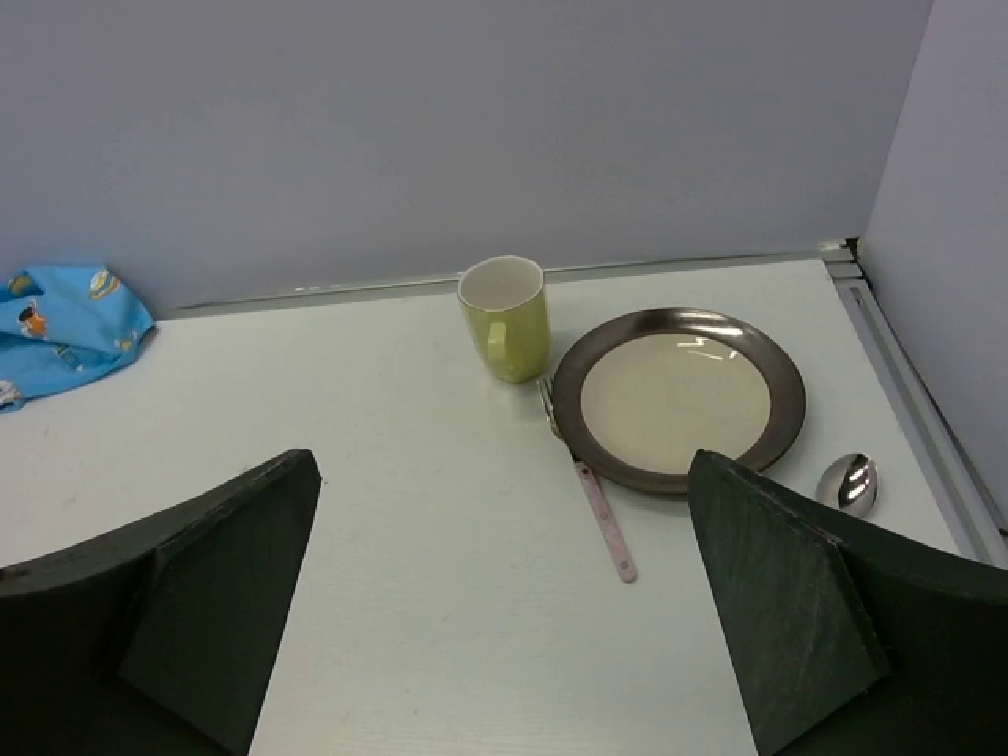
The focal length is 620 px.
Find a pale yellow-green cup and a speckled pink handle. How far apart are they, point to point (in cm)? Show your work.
Pale yellow-green cup: at (501, 292), depth ≈ 61.1 cm
Speckled pink handle: at (610, 531), depth ≈ 51.2 cm
Offset across the image ≈ 22.9 cm
Depth offset = 61.1 - 51.2 = 9.9 cm
Distance = √(offset across the image² + depth offset²) = √(22.9² + 9.9²) = 24.9 cm
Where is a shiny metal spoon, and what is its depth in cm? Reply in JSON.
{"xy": [848, 484], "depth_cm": 48.6}
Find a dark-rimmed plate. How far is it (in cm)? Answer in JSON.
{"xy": [715, 331], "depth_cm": 63.8}
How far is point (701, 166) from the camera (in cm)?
66.4
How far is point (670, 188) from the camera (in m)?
0.686
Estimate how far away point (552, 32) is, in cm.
57.5
